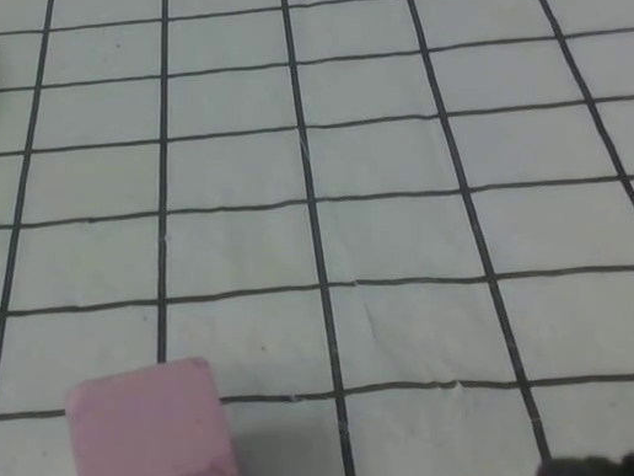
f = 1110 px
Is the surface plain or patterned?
Patterned
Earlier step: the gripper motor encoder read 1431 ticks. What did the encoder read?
1431 ticks
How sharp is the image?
Slightly soft
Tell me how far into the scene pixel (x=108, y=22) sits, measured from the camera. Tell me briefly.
Looks like 44 cm.
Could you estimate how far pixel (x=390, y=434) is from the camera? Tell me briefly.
Estimated at 29 cm.
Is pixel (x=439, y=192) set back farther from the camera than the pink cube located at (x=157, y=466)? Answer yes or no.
Yes.
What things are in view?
Pink cube, pale surface with dark grid lines, dark object at bottom-right edge
